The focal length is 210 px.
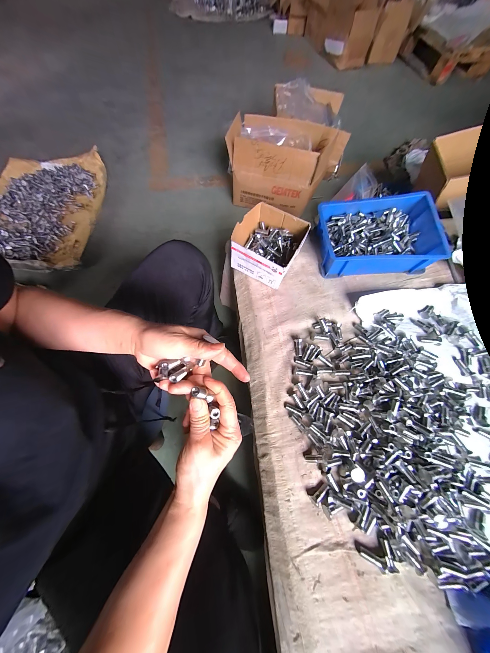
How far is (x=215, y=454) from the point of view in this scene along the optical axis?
0.708 feet

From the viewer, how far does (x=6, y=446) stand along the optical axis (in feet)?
0.540

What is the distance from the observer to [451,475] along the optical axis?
13.24 inches

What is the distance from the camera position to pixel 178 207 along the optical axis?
107.9 centimetres

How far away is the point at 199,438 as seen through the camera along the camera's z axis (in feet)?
0.713

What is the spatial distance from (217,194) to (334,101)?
2.409 feet

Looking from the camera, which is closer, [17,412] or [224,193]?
[17,412]

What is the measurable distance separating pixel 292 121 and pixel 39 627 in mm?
1667

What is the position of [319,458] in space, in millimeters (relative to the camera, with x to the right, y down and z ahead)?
(124, 218, 342)

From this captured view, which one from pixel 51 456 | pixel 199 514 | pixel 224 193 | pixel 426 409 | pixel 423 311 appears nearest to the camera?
pixel 51 456

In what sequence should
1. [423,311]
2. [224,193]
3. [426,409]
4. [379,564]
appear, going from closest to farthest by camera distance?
[379,564] → [426,409] → [423,311] → [224,193]

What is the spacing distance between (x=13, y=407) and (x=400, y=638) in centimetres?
54.9

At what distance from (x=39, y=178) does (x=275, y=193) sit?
1.249 m

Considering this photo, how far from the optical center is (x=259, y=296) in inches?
18.89

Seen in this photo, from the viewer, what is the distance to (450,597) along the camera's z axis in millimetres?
296

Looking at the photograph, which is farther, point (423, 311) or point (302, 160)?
point (302, 160)

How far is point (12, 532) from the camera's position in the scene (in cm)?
15.0

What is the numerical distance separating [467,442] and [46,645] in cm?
86.9

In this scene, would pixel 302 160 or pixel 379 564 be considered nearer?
pixel 379 564

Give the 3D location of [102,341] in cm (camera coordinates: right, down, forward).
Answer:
(-17.7, 1.9, 25.6)

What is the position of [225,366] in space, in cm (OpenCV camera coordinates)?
(-2.4, 4.9, 25.2)

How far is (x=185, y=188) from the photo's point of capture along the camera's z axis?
1.119m

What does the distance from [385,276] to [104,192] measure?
1324 millimetres
